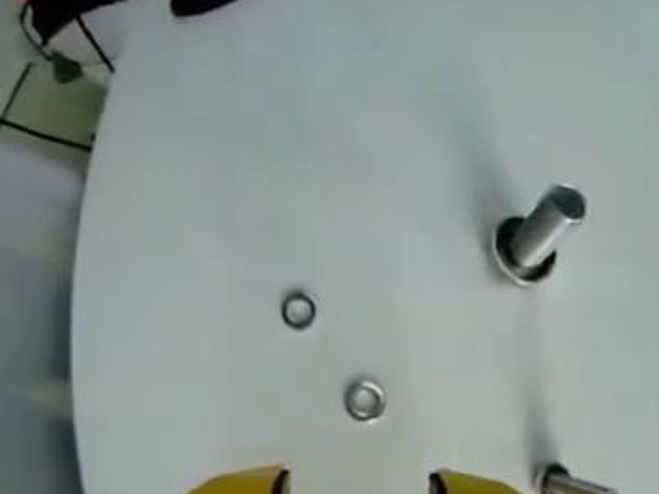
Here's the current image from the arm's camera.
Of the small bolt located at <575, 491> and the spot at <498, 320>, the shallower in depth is the small bolt located at <575, 491>.
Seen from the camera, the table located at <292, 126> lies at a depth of 9.6in.
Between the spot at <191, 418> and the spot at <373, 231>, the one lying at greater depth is the spot at <373, 231>.
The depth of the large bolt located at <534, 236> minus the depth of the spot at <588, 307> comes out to -1.0in.
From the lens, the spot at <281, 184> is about 8.9in away.
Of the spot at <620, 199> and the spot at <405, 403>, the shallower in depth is the spot at <405, 403>.
